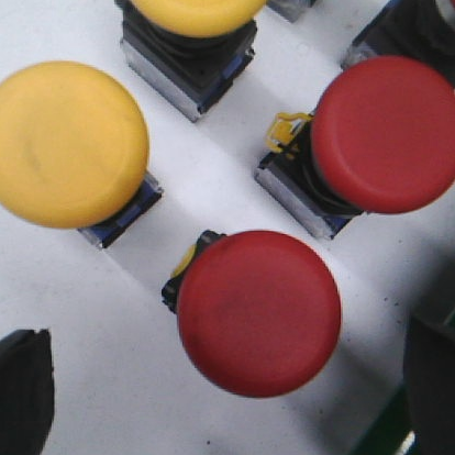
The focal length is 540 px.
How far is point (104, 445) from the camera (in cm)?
18.8
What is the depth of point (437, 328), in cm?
10.1
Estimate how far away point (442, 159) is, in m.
0.129
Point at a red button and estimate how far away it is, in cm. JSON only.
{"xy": [257, 309], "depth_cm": 12.2}
